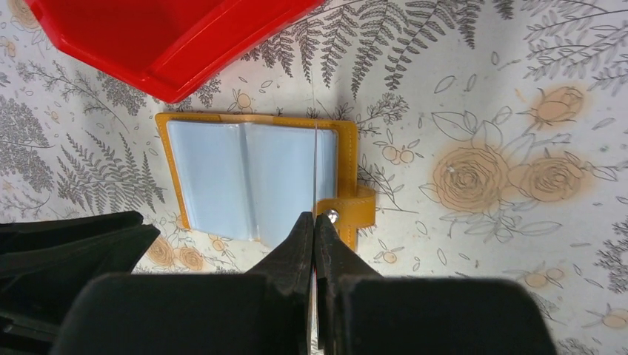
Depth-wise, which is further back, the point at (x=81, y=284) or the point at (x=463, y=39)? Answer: the point at (x=81, y=284)
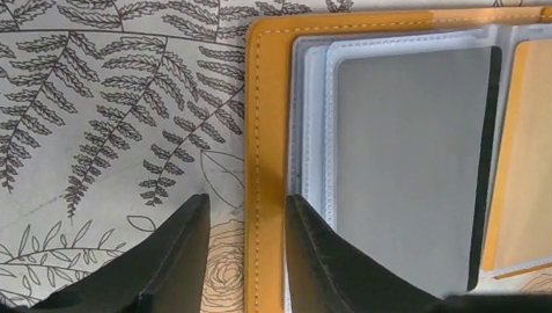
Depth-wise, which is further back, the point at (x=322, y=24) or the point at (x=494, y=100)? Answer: the point at (x=494, y=100)
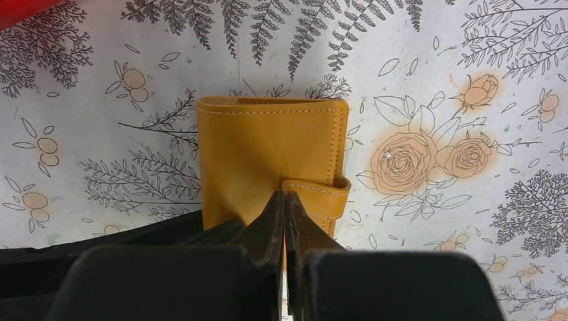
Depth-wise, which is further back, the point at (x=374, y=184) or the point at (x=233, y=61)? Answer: the point at (x=374, y=184)
